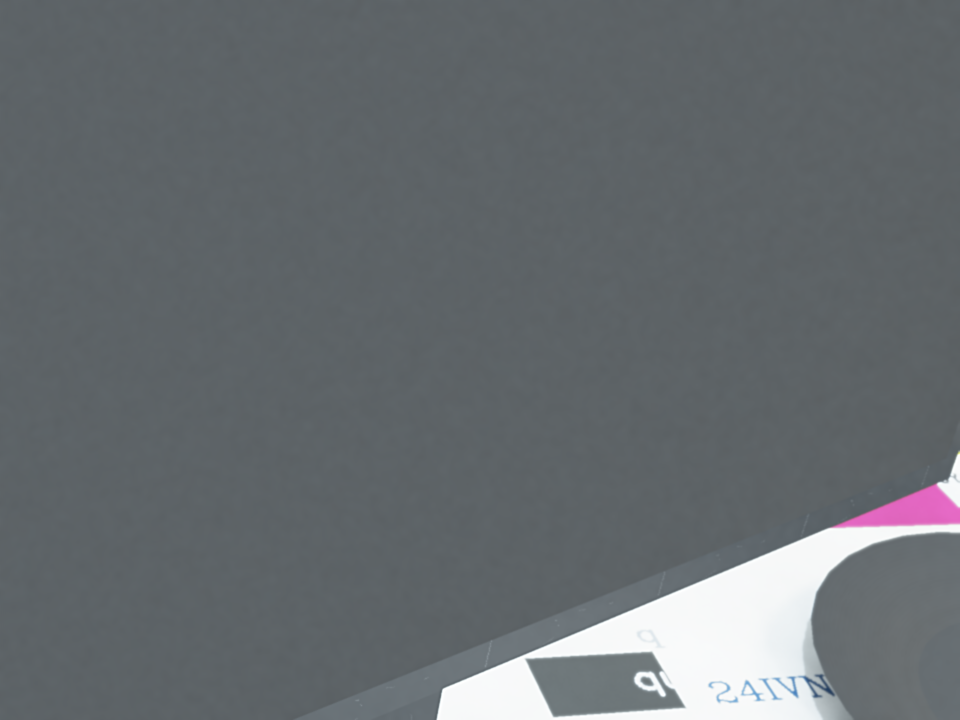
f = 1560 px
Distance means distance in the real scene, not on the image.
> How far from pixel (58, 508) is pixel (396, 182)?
I'd say 3.6 inches.
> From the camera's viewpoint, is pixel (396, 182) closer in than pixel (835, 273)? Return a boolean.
True
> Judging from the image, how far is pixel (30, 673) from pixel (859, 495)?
They're about 11.6 inches apart.
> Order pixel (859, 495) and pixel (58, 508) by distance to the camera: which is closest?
Pixel (58, 508).
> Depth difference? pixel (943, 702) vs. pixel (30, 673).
The gap is 14.7 inches.
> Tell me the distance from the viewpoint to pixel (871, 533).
Looks like 31.6 inches.
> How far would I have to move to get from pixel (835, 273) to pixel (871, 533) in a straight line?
Around 15.7 inches, point to point.
